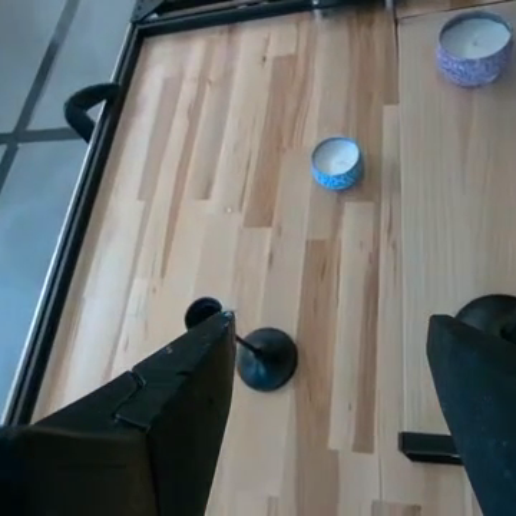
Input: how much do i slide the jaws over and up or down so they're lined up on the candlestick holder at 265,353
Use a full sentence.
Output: To face the candlestick holder at 265,353 head-on, the hand should translate 1 inch to the left and 8 inches down.
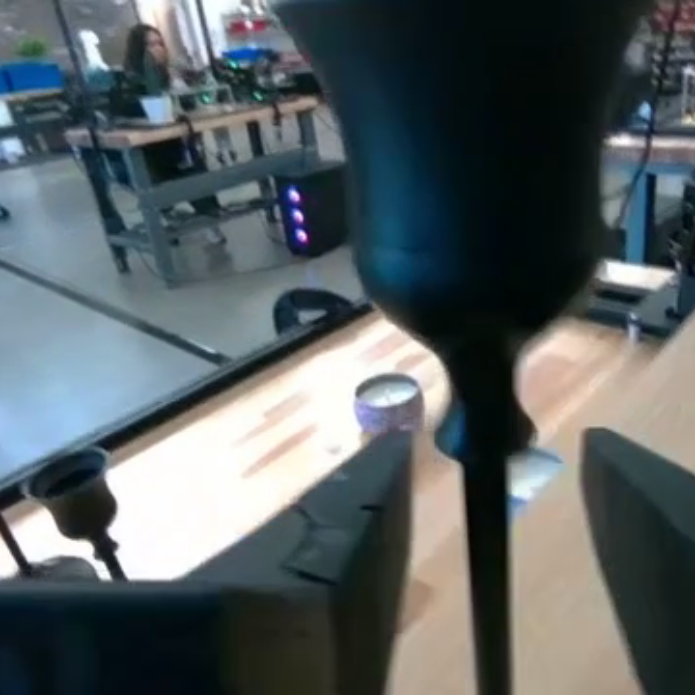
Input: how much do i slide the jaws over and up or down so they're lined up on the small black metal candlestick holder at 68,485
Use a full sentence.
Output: To face the small black metal candlestick holder at 68,485 head-on, the hand should translate 7 inches to the left and 3 inches down.
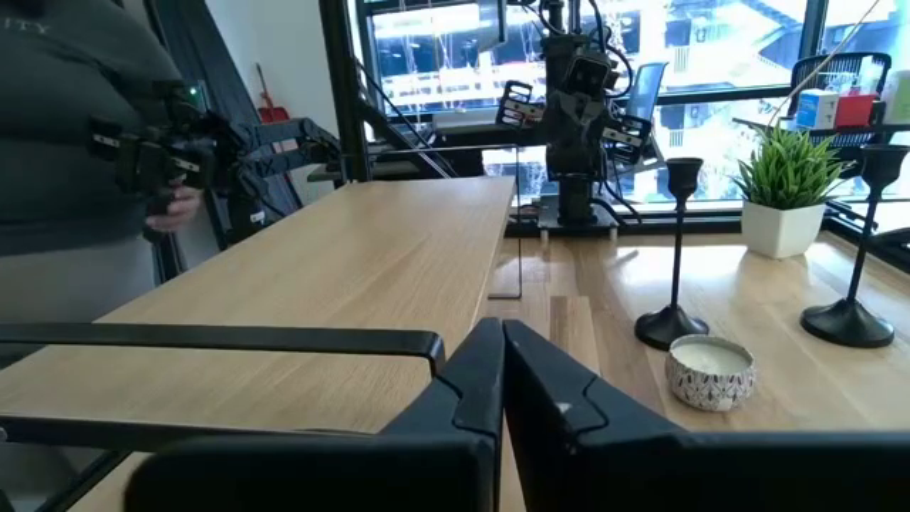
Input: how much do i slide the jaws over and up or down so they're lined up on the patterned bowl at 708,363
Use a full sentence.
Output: To face the patterned bowl head-on, the hand should translate 7 inches to the right and 6 inches down.
